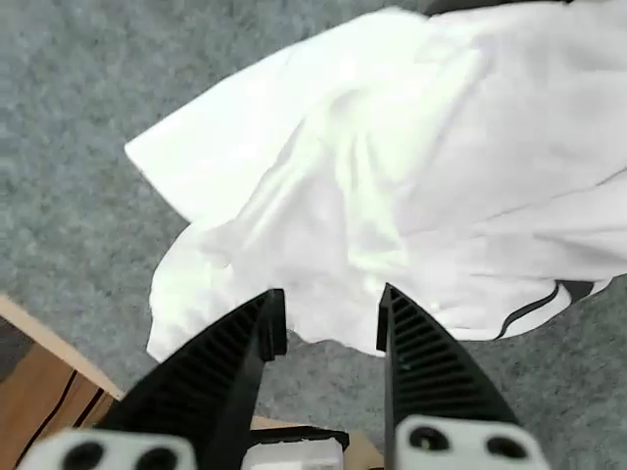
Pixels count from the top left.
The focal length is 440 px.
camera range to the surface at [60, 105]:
18.2 cm.
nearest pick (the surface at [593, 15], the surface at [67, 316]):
The surface at [593, 15].
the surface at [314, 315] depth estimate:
22.2 cm.
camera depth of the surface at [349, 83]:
18.2 cm.
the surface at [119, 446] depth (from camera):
7.1 cm.
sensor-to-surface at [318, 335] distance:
22.9 cm.
